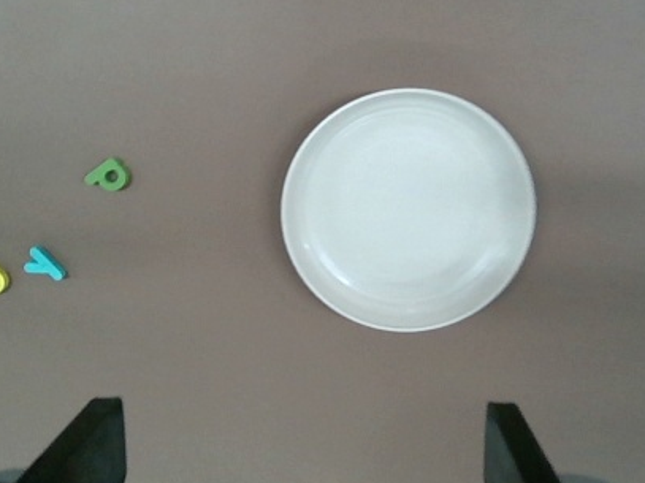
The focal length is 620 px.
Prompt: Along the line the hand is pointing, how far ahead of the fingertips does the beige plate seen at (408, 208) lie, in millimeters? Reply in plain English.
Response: Moving straight along its axis, the tool tip reaches the level of the beige plate seen at (408, 208) after 341 mm.

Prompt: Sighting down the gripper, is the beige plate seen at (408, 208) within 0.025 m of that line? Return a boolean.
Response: false

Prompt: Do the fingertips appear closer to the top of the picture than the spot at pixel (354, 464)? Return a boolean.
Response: True.

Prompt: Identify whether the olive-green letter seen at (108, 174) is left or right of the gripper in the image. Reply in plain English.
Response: To line up with the olive-green letter seen at (108, 174), the gripper must shift left.

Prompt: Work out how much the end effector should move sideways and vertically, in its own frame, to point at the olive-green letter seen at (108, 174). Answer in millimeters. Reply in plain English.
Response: In the tool frame, pointing the fingers straight at the olive-green letter seen at (108, 174) calls for a shift of 187 mm to the left and 34 mm up.

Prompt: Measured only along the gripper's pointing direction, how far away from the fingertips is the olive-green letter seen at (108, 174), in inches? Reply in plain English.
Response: The axial distance from the jaws to the olive-green letter seen at (108, 174) is 13.8 in.

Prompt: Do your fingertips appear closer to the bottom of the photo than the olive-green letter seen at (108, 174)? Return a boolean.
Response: True.

